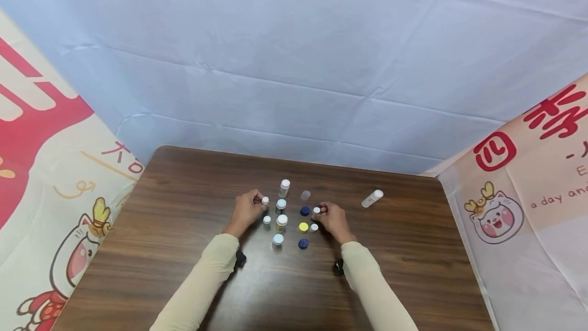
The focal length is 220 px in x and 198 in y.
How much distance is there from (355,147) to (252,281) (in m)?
0.500

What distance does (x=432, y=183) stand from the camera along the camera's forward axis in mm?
778

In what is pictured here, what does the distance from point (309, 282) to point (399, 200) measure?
0.401 metres

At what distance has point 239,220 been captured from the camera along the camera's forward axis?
528 mm

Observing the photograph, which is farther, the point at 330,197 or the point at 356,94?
the point at 330,197

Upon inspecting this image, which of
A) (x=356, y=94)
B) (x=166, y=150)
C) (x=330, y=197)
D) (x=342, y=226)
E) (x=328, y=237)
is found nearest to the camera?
(x=356, y=94)

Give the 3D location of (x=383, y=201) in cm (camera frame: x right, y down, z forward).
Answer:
(30.6, 13.1, 70.6)

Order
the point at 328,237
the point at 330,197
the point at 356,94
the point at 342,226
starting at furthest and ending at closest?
1. the point at 330,197
2. the point at 328,237
3. the point at 342,226
4. the point at 356,94

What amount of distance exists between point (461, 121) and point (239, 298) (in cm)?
70.8

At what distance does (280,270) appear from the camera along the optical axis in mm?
571

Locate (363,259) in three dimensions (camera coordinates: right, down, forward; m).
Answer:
(0.162, 0.227, 0.474)

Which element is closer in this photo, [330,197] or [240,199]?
[240,199]

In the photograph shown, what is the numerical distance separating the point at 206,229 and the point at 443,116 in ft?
2.228

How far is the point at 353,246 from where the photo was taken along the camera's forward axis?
495 millimetres

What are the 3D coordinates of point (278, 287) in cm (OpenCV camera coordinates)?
(-2.5, 34.0, 54.8)

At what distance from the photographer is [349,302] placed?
0.547m

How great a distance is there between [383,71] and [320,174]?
41.1 centimetres

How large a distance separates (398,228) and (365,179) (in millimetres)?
193

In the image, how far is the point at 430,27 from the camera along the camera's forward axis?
35.4 cm

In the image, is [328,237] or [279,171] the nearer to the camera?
[328,237]

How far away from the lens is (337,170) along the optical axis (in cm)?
76.6

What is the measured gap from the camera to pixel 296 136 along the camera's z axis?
650 mm

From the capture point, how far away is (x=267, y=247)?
1.981ft
